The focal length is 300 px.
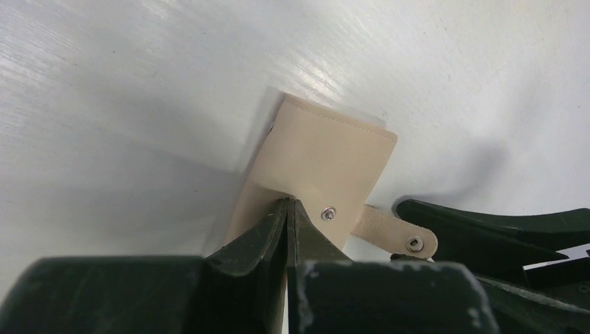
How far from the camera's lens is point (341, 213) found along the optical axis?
0.172 meters

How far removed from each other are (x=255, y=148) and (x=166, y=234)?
0.054 meters

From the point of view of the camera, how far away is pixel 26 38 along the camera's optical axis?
8.2 centimetres

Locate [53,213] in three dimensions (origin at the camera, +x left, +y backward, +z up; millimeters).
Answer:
(87, -105, -15)

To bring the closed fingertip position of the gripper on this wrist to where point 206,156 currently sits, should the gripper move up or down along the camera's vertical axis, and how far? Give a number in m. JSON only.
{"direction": "up", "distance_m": 0.022}

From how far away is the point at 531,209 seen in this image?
1.238ft

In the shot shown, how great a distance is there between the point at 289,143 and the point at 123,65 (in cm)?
6.9

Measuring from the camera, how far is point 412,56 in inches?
6.22

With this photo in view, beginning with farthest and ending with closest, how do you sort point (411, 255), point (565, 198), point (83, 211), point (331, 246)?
point (565, 198) → point (411, 255) → point (83, 211) → point (331, 246)

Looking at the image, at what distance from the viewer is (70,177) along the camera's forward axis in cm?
10.3

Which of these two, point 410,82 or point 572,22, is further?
point 572,22

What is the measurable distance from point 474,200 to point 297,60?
23.5cm

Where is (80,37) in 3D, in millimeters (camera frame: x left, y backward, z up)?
(64, -88, 39)

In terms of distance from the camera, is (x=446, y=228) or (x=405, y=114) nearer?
(x=405, y=114)

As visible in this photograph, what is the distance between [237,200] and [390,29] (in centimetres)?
10.9

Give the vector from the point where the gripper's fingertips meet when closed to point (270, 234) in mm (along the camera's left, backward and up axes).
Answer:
(5, 52, -4)

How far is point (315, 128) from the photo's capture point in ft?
0.455

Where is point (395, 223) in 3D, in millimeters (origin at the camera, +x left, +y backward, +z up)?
(-57, -177, -31)

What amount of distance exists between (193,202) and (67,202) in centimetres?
4.4

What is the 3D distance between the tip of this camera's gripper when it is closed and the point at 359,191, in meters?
0.045

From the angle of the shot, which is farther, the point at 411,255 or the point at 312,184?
the point at 411,255

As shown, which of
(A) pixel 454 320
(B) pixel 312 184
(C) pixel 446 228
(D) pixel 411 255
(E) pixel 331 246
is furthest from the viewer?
(C) pixel 446 228

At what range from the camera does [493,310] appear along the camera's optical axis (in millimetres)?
153

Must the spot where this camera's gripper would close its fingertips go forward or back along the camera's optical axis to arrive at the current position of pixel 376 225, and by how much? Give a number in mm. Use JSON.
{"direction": "forward", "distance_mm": 31}

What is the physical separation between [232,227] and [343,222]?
6.5 centimetres

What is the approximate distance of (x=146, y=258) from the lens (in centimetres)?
3.4

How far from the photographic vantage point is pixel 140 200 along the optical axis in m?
0.119
